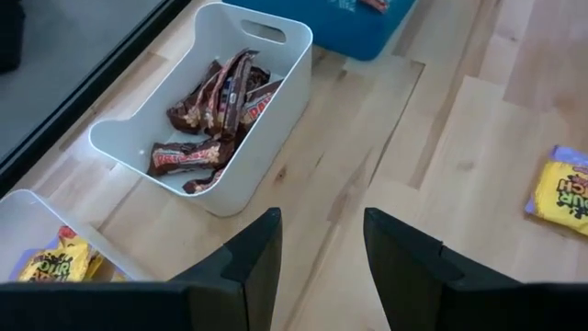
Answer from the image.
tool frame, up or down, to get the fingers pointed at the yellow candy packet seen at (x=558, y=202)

You'd move down.

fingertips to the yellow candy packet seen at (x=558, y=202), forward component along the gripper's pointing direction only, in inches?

Close to 5.1 in.

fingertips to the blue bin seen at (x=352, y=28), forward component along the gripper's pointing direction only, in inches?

Close to 10.2 in.

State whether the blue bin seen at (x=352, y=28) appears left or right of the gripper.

The blue bin seen at (x=352, y=28)? right.

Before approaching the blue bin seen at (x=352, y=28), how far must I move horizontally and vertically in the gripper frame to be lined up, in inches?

You'd move 2.0 in right and 3.5 in up.

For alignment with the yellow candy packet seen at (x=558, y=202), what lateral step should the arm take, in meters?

From here, 0.212 m right.

